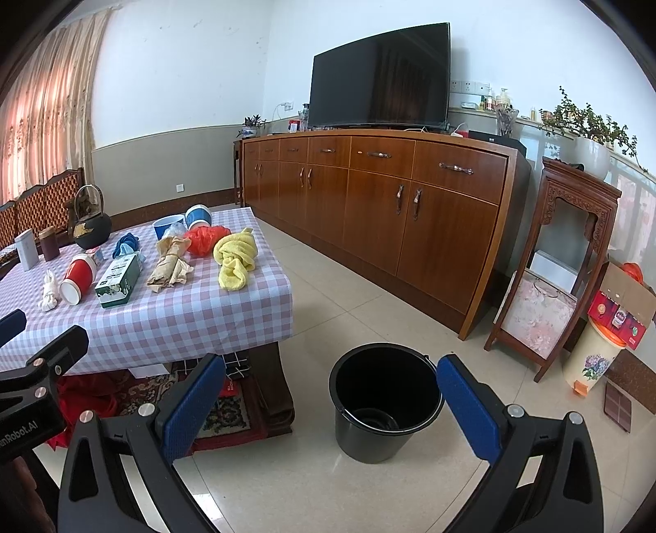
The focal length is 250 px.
By my estimate, the long wooden sideboard at (389,205) is 1.06 m from the camera.
Comparing the point at (268,177) with the black bucket at (386,405), the nearer to the camera is the black bucket at (386,405).
The 3D distance between the point at (277,156) and the long wooden sideboard at (389,205) comes to 1.08 m.
The depth of the point at (388,288) is 1.22 m.
A straight line from the point at (489,263) to the black bucket at (386,405) would be 0.60 m long.
distance from the point at (225,120) to the point at (388,288) is roughly 2.60 m
The point at (349,224) lies at a distance from the point at (268,177) of about 0.99 m.
